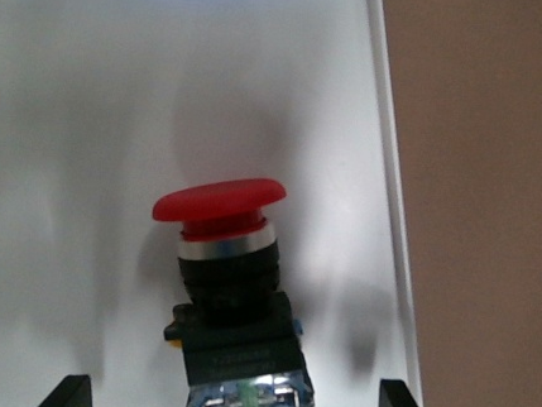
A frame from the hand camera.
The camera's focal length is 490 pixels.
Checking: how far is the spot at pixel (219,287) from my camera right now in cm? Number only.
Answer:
14.1
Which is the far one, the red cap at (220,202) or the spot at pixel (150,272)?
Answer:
spot at pixel (150,272)
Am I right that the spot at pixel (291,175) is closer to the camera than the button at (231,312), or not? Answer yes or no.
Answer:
No.
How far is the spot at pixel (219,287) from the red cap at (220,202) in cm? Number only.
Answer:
2.4
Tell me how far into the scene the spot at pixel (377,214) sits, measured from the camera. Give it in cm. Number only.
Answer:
17.2
